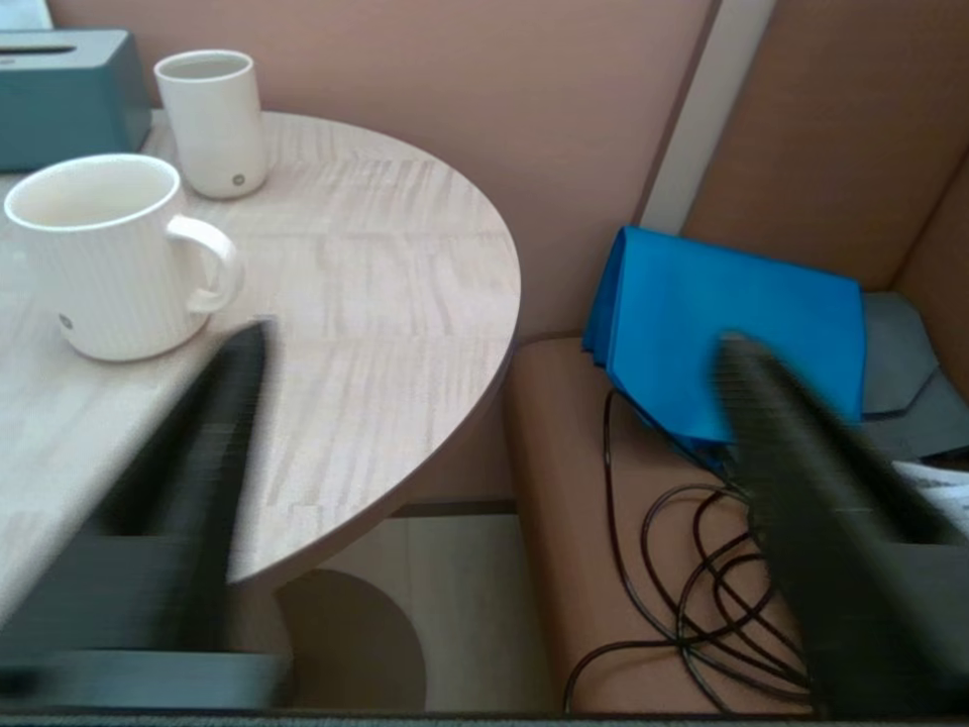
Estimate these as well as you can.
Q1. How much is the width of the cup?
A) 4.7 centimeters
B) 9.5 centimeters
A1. B

